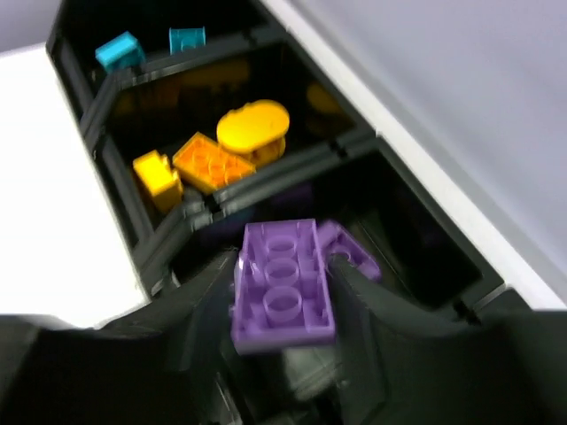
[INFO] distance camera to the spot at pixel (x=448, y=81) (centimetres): 31.5
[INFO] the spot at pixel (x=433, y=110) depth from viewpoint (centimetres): 34.3
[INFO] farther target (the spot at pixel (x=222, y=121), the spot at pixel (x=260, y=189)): spot at pixel (x=222, y=121)
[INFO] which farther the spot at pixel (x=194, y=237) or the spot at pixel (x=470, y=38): spot at pixel (x=470, y=38)
